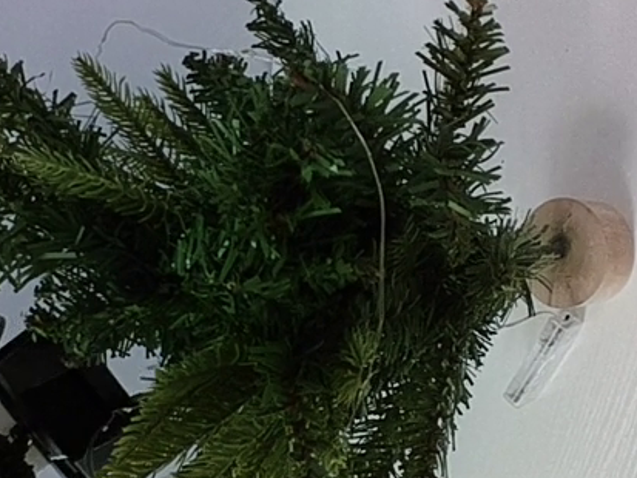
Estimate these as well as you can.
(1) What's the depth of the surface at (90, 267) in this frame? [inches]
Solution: 6.7 inches
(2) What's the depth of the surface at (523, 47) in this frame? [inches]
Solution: 16.0 inches
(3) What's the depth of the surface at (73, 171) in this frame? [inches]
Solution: 6.3 inches
